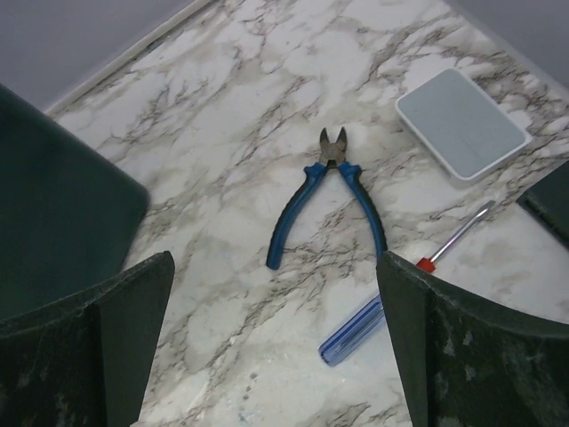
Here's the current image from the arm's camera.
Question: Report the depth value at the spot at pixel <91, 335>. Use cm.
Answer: ~8.9 centimetres

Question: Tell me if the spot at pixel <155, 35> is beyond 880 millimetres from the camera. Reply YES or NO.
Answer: NO

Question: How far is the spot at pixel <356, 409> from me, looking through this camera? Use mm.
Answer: ~281 millimetres

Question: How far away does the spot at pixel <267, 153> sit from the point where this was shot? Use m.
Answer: ~0.377 metres

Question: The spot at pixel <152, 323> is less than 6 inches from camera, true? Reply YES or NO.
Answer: YES

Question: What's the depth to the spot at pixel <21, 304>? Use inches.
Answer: ~11.0 inches

